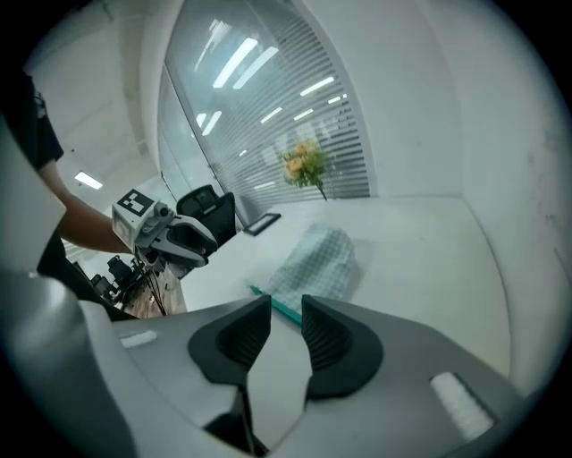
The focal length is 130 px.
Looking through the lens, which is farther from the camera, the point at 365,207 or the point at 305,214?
the point at 305,214

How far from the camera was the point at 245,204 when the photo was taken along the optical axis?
3.474 feet

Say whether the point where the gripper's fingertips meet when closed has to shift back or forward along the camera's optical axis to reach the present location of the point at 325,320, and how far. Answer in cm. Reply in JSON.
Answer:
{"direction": "back", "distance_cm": 3.5}

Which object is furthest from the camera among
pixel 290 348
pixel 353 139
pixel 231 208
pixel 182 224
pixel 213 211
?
pixel 231 208

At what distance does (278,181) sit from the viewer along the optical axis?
703mm

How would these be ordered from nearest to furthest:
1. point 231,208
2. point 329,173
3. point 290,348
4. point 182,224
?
1. point 290,348
2. point 182,224
3. point 329,173
4. point 231,208

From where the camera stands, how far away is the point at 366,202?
422 millimetres

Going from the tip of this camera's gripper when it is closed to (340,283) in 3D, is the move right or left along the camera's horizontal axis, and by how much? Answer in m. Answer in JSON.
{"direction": "right", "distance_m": 0.100}

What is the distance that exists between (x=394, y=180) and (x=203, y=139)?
124.5 centimetres

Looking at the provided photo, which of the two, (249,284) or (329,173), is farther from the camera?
(329,173)

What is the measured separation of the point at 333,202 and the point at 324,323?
0.507m

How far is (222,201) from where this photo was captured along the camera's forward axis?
2.997ft

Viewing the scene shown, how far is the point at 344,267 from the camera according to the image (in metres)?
0.228

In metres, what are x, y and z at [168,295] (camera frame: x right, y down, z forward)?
(-2.289, 1.343, 1.945)

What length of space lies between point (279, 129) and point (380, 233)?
0.558m

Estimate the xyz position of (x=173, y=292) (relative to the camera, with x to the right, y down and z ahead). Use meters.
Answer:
(-2.174, 1.267, 2.001)

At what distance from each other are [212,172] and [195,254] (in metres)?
1.103

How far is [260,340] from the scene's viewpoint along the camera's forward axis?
0.081 m

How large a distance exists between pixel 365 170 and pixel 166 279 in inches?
160.10

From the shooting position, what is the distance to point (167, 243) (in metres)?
0.182

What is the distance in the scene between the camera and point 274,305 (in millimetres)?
225

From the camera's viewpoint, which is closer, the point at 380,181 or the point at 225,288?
the point at 225,288

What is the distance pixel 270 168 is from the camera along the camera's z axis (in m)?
0.681

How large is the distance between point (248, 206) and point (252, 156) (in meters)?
0.422

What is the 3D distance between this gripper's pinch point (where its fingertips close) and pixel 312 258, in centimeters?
16.1

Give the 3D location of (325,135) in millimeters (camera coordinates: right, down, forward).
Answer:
(143, -331, 426)

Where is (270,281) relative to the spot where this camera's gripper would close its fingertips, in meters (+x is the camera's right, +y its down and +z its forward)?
(-0.028, 0.066, 0.174)
